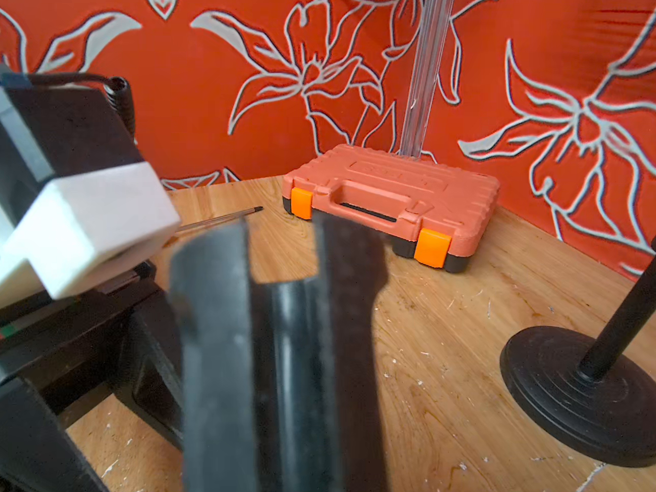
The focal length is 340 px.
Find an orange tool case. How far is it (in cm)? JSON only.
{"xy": [424, 203], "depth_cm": 43.4}
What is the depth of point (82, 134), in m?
0.091
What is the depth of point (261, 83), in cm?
61.2
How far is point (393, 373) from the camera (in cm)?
29.9
